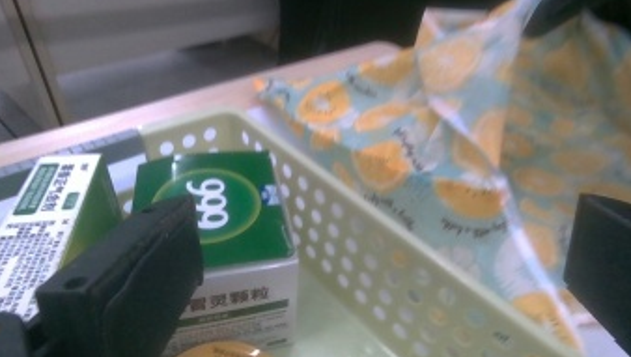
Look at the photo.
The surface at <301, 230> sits 0.265 metres from the camera.
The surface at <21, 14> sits 1.206 metres from the camera.
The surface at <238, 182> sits 0.225 metres from the camera.
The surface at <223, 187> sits 0.220 metres from the camera.
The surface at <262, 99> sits 0.476 metres from the camera.
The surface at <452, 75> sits 0.284 metres from the camera.
